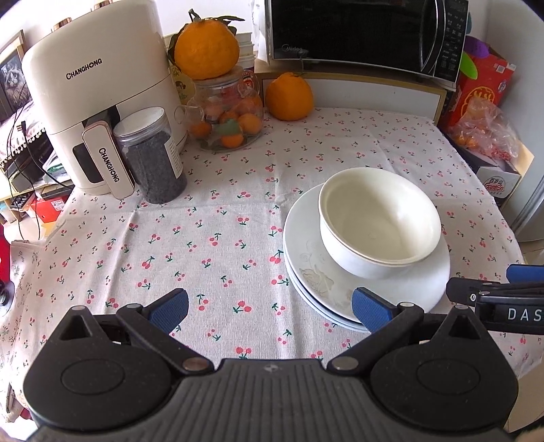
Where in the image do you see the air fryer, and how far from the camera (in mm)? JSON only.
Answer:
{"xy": [101, 112], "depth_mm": 256}

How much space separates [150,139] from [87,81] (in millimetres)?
133

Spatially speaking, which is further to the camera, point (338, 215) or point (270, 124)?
point (270, 124)

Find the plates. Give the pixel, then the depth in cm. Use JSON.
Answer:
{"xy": [340, 282], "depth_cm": 22.9}

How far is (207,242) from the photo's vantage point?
0.294m

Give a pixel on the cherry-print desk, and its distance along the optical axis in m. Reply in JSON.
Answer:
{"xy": [211, 238], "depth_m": 0.299}

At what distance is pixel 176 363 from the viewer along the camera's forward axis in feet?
0.193

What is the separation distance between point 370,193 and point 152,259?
0.259 m

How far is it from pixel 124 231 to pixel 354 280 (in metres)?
0.296

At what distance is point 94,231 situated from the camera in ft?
1.032

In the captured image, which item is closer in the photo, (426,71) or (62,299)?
(62,299)

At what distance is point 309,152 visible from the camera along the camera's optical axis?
0.404 m

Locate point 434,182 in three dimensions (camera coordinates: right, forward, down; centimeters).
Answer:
(27.9, 36.0, -8.3)

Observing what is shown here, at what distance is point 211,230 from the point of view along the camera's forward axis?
306 millimetres

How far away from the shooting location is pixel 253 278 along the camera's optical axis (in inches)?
10.35

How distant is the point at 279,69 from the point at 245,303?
50.4cm

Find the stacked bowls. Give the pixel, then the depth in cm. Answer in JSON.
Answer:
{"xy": [379, 221], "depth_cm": 24.8}

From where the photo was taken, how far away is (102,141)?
24.6 centimetres

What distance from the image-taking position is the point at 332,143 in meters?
0.423

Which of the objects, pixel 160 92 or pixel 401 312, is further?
pixel 160 92

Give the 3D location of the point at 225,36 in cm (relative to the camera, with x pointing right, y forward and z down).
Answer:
(-6.3, 27.6, -27.4)
